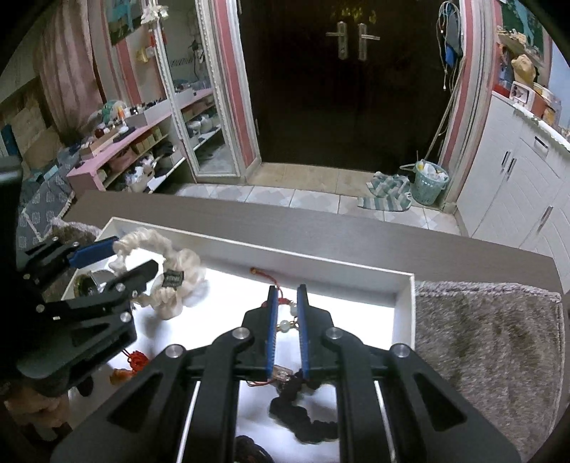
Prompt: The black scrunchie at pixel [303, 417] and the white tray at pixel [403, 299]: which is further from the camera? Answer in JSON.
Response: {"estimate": "white tray"}

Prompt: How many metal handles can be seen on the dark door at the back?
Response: There are two metal handles on the dark door.

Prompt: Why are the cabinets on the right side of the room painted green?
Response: They're white, not green.

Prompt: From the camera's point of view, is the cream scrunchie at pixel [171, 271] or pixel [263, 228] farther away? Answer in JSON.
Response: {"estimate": "pixel [263, 228]"}

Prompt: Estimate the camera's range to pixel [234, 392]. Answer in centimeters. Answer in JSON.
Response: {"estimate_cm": 4.9}

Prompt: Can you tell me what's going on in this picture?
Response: A black gripper reaches over a white tray holding a cream scrunchie and some dark and red corded accessories, with a cluttered room and a dark door behind it.

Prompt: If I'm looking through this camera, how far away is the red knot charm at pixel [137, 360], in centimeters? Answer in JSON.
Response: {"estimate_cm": 13.1}

